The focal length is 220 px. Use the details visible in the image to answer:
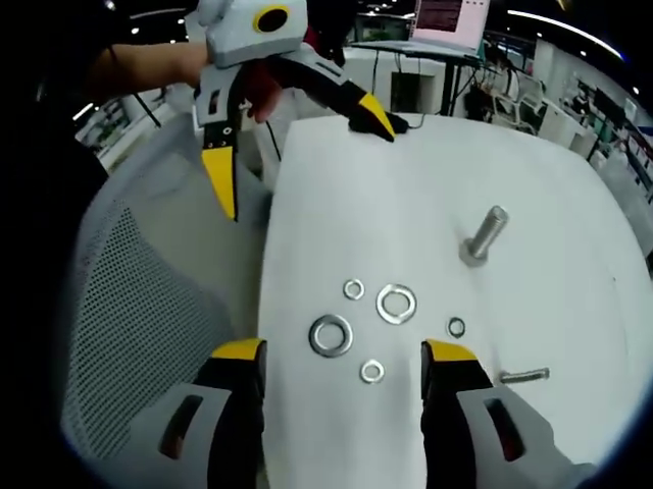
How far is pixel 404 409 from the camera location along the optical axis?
126 millimetres

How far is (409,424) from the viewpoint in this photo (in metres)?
0.117

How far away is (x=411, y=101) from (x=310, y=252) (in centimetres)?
213.4

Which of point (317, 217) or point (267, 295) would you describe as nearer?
point (267, 295)

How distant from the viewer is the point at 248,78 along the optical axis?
0.462 ft

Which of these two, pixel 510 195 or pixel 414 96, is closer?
pixel 510 195

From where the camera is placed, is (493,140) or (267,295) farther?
(493,140)

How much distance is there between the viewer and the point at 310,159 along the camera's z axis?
1.031ft

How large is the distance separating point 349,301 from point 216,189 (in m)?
0.136

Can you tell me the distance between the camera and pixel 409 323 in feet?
0.545

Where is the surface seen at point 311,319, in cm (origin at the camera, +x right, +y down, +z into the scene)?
(-1.9, 6.0, 17.8)

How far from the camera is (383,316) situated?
0.172m

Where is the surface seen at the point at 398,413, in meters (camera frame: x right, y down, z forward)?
(0.049, 0.125, 0.125)

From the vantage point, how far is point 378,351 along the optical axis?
0.156 m

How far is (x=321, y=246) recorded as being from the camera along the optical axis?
22.0cm

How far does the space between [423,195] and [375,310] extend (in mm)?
159

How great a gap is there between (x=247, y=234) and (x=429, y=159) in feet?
0.923

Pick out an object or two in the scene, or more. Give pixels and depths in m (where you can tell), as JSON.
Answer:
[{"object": "mesh chair", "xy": [143, 305]}, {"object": "large washers", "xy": [331, 334], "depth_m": 0.168}]
